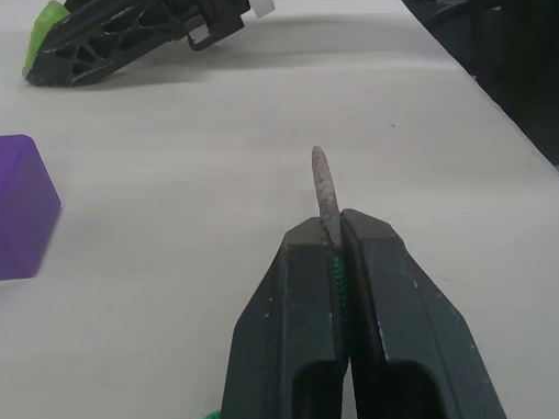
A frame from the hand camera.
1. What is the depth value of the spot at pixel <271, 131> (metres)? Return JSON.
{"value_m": 0.178}
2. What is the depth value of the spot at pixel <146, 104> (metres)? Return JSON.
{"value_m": 0.194}
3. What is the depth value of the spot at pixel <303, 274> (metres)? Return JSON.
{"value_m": 0.072}
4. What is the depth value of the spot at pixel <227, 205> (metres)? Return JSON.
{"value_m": 0.145}
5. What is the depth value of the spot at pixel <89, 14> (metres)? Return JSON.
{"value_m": 0.181}
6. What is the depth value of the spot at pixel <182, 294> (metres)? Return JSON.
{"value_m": 0.119}
